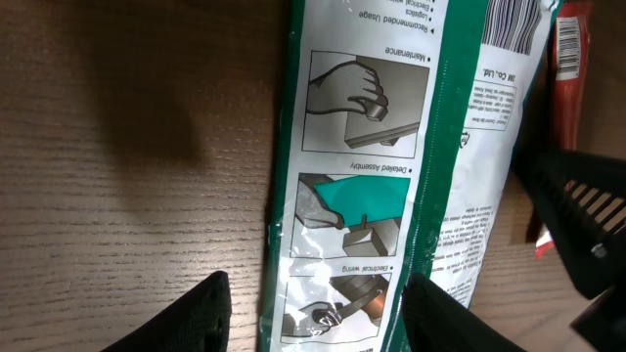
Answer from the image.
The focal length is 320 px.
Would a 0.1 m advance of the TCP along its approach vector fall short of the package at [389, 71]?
No.

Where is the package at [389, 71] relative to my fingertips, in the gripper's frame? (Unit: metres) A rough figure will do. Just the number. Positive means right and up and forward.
(0.03, 0.05, 0.06)

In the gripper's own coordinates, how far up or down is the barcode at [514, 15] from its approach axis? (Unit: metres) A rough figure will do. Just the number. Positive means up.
0.08

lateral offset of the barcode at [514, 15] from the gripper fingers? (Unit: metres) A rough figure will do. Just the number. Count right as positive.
0.09

